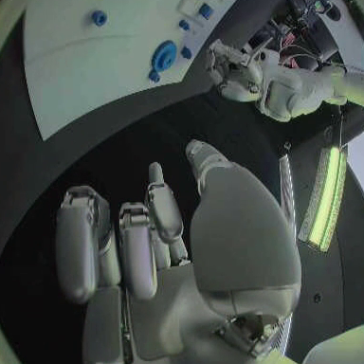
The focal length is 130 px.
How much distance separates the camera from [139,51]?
0.174 meters

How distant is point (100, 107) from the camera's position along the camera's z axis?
8.26 inches

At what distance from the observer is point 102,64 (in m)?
0.137

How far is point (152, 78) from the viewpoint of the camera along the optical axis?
24.7cm

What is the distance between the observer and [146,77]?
0.245 meters

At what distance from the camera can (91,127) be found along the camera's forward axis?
0.223 metres

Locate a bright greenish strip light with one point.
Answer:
(325, 201)

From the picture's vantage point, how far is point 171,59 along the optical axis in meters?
0.229

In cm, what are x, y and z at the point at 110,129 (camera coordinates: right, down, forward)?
(-18.3, -10.8, 29.0)

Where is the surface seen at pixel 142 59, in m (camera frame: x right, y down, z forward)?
(-0.076, -0.184, 0.194)

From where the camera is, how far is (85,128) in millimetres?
207

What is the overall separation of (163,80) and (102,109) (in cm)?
17.4
